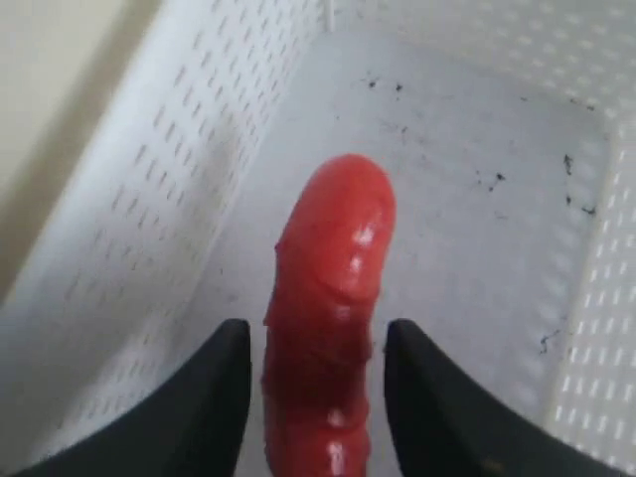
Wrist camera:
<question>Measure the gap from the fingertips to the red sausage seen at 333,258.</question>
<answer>3.3 centimetres.</answer>
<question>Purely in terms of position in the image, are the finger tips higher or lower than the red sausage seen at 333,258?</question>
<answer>Lower.</answer>
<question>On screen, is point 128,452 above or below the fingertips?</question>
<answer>Below.</answer>
